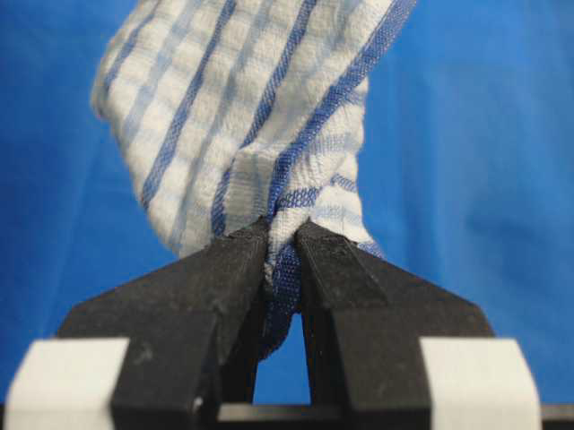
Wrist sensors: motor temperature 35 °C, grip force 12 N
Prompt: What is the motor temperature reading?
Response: 35 °C

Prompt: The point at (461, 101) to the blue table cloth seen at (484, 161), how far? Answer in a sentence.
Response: The direct distance between the point at (461, 101) and the blue table cloth seen at (484, 161) works out to 2.9 inches.

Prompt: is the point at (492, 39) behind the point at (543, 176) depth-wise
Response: Yes.

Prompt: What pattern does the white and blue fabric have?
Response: Blue stripes on white

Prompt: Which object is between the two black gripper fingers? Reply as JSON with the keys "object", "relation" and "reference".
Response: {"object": "towel", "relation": "between", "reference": "black gripper fingers"}

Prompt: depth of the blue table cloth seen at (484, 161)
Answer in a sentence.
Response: The blue table cloth seen at (484, 161) appears at a camera distance of 21.3 inches.

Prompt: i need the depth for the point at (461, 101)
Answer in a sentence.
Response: The distance between the camera and the point at (461, 101) comes out to 22.7 inches.

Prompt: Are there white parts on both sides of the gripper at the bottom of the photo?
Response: Yes, on both sides

